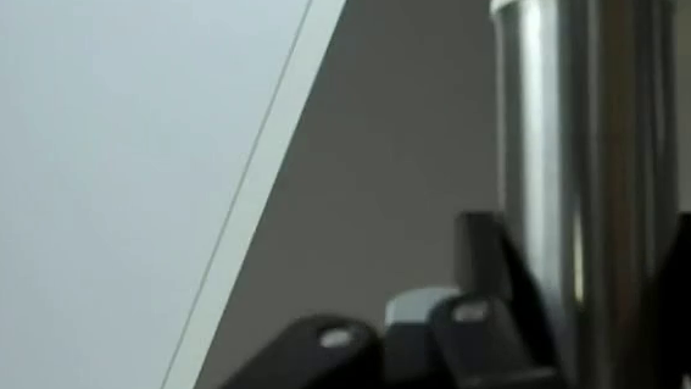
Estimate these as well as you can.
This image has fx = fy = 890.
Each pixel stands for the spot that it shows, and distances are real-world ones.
How far is it from pixel x=279, y=251 over to pixel x=95, y=26? 17.8 centimeters.
How far is it from pixel x=265, y=339 over to pixel x=473, y=43? 19.6 centimeters.
How far is it from pixel x=157, y=198 over to pixel x=3, y=12? 19.6 centimeters.
How far away from the viewer does pixel x=95, y=26 sit? 52.2 centimeters.
